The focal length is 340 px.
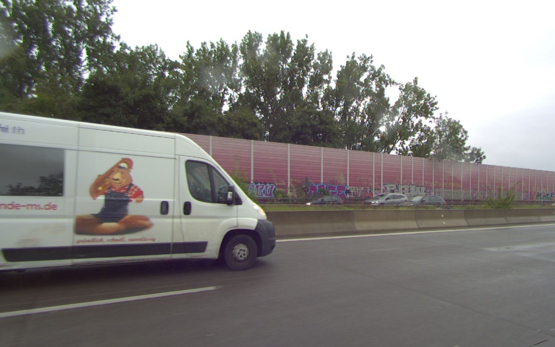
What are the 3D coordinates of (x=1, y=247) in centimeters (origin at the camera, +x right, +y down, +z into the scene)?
(-371, 96, 476)

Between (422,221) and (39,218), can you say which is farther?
(422,221)

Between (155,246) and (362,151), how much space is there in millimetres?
35779

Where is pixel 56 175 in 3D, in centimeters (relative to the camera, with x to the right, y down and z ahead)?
(-323, 3, 521)

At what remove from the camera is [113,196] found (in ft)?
18.2

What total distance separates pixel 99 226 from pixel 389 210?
1140cm

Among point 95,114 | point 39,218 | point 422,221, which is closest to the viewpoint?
point 39,218

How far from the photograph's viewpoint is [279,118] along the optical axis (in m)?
50.2

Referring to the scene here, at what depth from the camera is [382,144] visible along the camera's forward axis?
51.7 metres

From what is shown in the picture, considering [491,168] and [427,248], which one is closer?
[427,248]

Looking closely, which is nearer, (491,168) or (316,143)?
(316,143)

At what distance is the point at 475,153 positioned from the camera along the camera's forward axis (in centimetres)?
4932

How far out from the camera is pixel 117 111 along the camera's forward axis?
30.3m

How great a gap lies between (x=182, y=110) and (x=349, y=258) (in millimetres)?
30808

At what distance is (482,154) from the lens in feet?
161

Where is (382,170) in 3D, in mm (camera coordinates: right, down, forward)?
(12734, -320, 40775)

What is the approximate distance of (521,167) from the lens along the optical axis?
55.3m

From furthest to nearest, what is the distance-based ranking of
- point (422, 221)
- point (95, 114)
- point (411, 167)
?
1. point (411, 167)
2. point (95, 114)
3. point (422, 221)

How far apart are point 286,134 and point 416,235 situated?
94.8 feet

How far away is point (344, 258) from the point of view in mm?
7416

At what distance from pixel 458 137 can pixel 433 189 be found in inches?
297

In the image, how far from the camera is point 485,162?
50.6 meters

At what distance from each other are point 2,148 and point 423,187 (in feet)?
149
